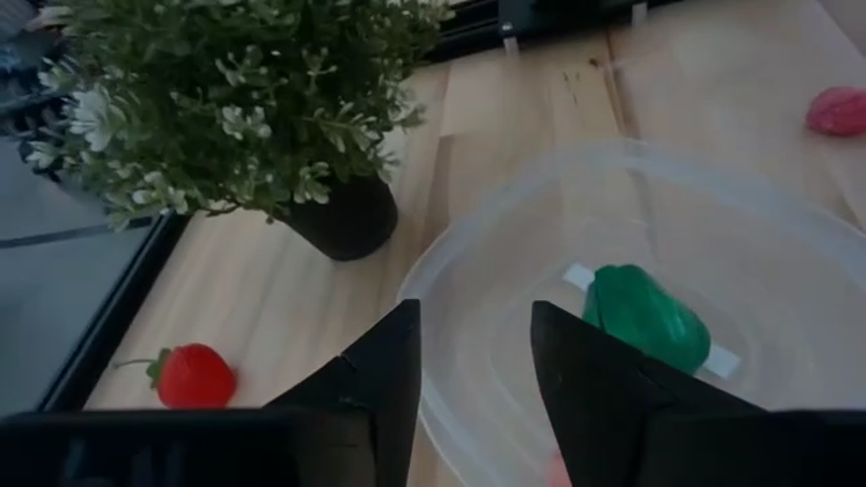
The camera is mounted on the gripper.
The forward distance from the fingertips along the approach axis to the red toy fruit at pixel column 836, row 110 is 16 centimetres.
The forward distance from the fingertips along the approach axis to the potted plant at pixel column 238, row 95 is 10 centimetres.
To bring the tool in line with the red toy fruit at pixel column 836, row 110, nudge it right.
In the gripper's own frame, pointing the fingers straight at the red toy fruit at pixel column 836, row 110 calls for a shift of 21 centimetres to the right and 4 centimetres up.
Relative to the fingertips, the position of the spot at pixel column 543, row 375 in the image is lower.
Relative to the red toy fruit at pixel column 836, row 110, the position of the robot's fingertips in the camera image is lower.
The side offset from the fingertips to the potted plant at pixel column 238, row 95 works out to 9 centimetres to the left.
